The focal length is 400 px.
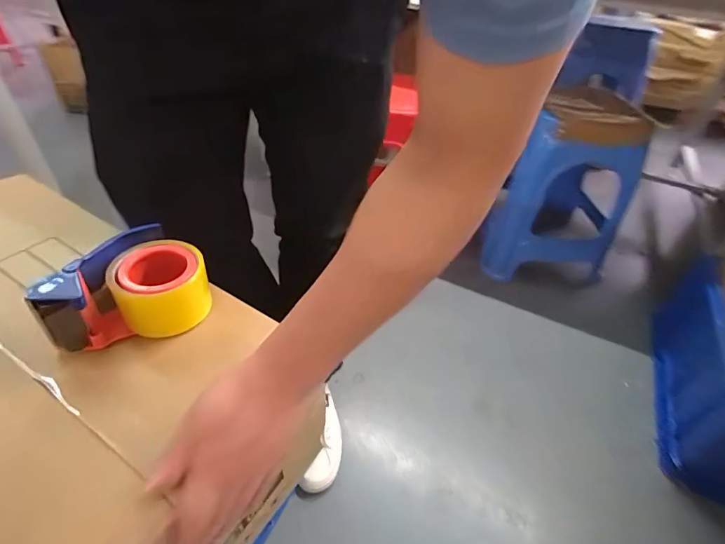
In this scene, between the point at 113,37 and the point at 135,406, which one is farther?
the point at 113,37

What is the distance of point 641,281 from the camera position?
1289 mm

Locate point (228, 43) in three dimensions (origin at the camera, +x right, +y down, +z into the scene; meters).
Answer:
(-0.152, -0.258, 0.457)

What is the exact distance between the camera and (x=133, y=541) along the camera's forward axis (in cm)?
27.8

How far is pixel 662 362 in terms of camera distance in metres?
1.076

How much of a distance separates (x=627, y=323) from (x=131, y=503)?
1.404 m

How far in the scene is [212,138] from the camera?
0.492m

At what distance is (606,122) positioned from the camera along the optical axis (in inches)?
48.42

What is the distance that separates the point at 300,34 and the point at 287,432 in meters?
0.421

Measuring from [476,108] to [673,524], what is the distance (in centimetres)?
101.7

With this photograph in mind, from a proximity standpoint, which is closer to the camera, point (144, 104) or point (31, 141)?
point (144, 104)

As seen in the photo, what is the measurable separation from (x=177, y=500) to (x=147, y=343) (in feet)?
0.544

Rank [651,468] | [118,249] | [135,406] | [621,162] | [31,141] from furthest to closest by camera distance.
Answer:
[621,162], [651,468], [31,141], [118,249], [135,406]

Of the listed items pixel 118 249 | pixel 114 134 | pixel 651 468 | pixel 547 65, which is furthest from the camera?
pixel 651 468

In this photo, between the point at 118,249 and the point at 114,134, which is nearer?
the point at 118,249

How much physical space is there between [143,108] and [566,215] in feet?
4.817

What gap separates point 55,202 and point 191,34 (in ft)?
1.201

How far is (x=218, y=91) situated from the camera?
47.7 centimetres

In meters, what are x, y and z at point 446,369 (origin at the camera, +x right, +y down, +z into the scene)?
(0.199, 0.229, 0.951)

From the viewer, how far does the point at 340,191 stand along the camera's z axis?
0.564 metres

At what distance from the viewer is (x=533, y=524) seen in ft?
2.572

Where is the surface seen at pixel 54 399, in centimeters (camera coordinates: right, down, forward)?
(-27.0, 11.2, 35.4)

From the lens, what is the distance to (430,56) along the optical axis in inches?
9.57
